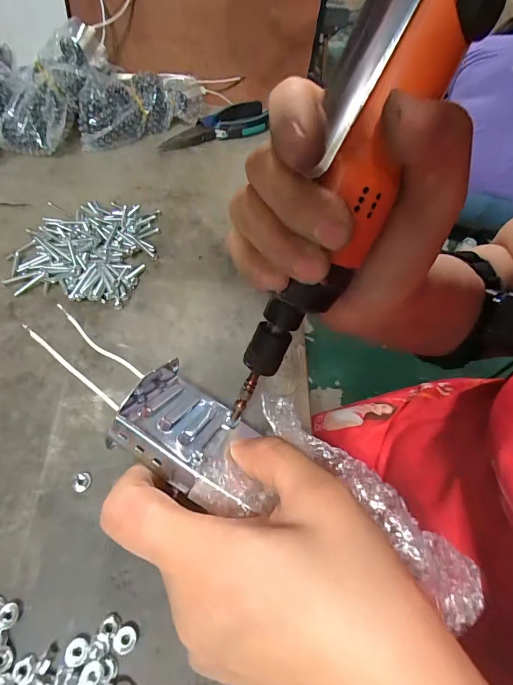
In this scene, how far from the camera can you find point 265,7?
1.231 feet

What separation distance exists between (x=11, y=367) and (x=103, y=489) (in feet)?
0.338

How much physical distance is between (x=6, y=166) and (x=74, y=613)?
0.382 metres

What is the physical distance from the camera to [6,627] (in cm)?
16.3

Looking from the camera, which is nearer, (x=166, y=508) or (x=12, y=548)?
(x=166, y=508)

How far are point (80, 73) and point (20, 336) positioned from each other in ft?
0.954

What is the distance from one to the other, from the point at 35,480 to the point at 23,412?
0.043 meters

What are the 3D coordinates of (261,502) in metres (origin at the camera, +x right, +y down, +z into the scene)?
(0.001, 0.067, 0.165)

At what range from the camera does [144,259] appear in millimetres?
298

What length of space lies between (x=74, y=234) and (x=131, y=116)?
18.0cm

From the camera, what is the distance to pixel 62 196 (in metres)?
0.330

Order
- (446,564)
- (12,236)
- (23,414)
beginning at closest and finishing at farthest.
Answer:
(446,564)
(23,414)
(12,236)

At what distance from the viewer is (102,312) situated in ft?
0.870

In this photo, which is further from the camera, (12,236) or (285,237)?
(12,236)

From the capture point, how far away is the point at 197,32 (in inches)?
16.33

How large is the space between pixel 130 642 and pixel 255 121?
18.40 inches

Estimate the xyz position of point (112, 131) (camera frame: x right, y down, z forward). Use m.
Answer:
(-0.152, -0.221, 0.373)

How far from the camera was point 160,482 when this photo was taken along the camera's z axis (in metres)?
0.169

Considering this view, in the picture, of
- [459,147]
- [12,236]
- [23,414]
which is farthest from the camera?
[12,236]

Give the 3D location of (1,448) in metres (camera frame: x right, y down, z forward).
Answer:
(-0.142, 0.058, 0.207)

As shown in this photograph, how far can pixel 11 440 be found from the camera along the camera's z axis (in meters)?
0.210

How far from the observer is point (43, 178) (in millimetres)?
342

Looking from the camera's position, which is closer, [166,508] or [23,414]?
[166,508]
